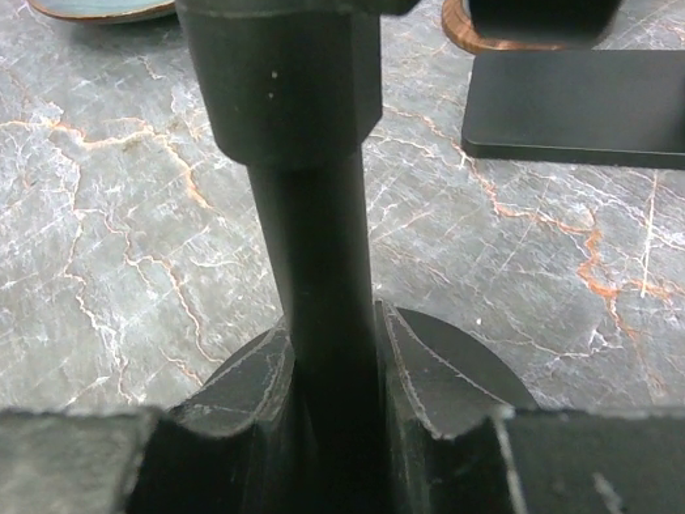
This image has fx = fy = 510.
How much more distant than the spot at pixel (x=364, y=332) is the spot at pixel (x=140, y=208) in cm? Round it.
15 cm
Is the spot at pixel (x=229, y=221) nearer to the point the photo was taken from than the spot at pixel (x=127, y=5)?
yes
I need the actual distance from the spot at pixel (x=392, y=292) to the spot at pixel (x=364, y=332), not the on-screen one. In cm, please. Round it.
10 cm
Need the farther of the spot at pixel (x=179, y=276) and the spot at pixel (x=229, y=420) from the camera.
the spot at pixel (x=179, y=276)
